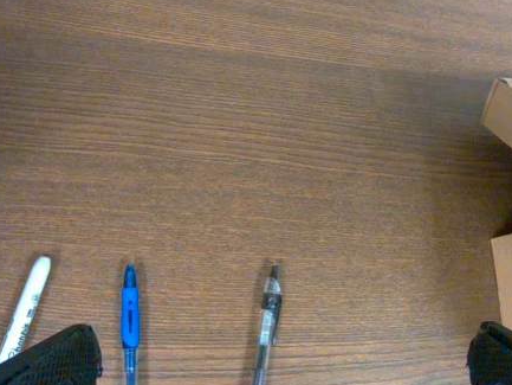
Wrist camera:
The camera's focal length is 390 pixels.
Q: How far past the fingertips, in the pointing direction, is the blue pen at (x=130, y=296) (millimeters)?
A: 142 millimeters
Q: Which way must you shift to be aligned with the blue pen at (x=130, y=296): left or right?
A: left
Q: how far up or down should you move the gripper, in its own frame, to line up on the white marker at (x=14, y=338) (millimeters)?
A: 115 millimeters down
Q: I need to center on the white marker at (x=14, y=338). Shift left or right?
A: left
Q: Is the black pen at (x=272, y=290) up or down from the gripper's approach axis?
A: down
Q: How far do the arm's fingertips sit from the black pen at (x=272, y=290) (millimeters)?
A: 194 millimeters
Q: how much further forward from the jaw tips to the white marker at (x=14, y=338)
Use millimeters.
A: 116 millimeters
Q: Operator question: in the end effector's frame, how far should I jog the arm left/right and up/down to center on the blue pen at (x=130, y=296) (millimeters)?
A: 111 millimeters left, 101 millimeters down
